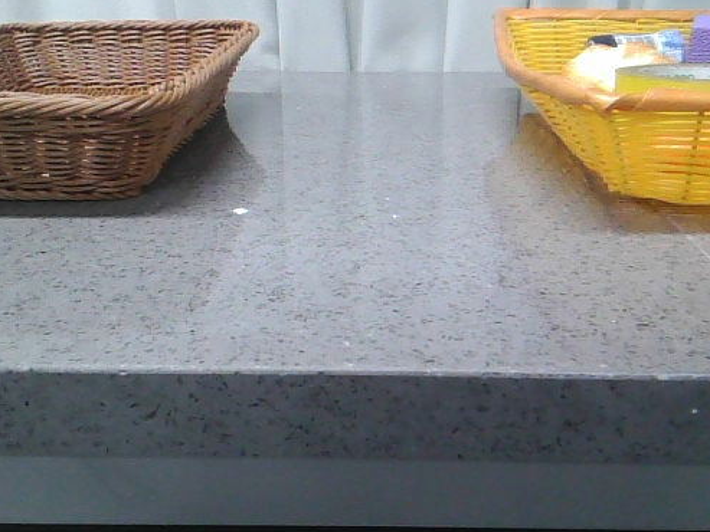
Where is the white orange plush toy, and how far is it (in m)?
(595, 65), 0.583 m
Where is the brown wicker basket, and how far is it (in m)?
(10, 109), 0.352 m
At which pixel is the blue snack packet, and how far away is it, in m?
(667, 43), 0.635 m
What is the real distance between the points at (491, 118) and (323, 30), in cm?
22.3
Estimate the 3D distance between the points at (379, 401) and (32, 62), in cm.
56.2
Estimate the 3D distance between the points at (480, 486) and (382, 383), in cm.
7.7
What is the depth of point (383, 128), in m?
0.859
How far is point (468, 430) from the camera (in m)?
0.259
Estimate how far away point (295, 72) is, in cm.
83.8
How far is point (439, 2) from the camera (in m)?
0.826
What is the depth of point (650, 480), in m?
0.292
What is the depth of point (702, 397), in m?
0.251
